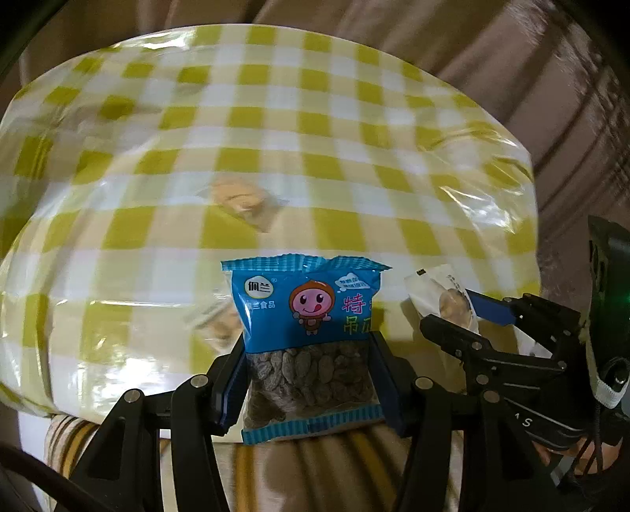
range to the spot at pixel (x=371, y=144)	14.3 inches.
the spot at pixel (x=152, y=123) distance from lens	10.3 inches.
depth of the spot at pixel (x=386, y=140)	14.7 inches.
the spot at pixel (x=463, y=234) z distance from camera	12.4 inches.
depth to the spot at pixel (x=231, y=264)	4.0 inches.
